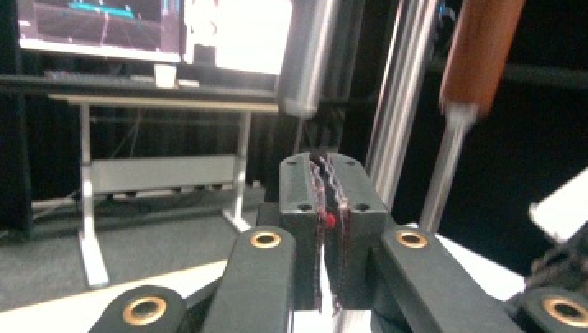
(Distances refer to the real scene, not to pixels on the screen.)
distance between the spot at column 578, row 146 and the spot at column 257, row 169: 1.7 meters.
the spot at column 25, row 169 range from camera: 1.4 meters.
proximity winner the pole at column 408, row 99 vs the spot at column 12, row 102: The pole at column 408, row 99.
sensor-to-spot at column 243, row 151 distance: 1.8 meters.
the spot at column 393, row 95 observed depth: 0.2 meters.
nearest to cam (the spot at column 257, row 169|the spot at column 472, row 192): The spot at column 472, row 192.
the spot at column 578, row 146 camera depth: 1.1 meters.
